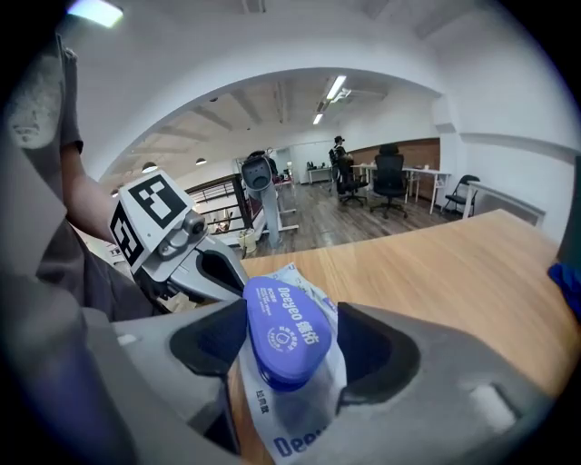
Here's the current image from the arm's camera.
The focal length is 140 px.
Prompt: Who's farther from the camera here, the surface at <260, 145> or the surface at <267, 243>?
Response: surface at <260, 145>

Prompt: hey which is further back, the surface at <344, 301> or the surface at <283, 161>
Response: surface at <283, 161>

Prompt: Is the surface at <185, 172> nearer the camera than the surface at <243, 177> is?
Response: no

